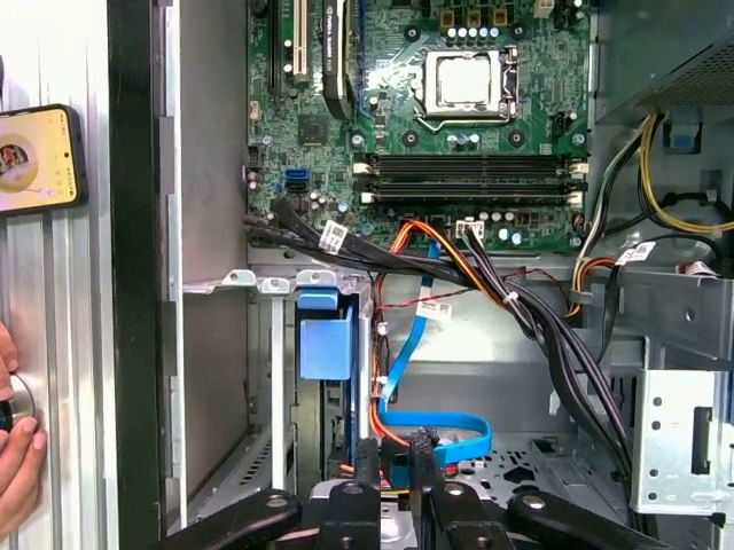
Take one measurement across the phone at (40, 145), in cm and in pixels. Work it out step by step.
Real size ≈ 8.0 cm
Endpoints: (38, 106), (44, 209)
Size in pixels = √((44 - 38)² + (209 - 106)²) = 103 px
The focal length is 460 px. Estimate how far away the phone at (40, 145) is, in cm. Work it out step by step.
Distance from the camera = focal length · real size / size in pixels = 460 · 8.0 / 103 = 35.7 cm
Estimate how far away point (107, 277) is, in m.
0.37
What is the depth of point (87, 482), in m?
0.38
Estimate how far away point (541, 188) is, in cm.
31.4
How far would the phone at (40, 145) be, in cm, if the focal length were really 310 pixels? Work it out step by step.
Distance from the camera = focal length · real size / size in pixels = 310 · 8.0 / 103 = 24.1 cm
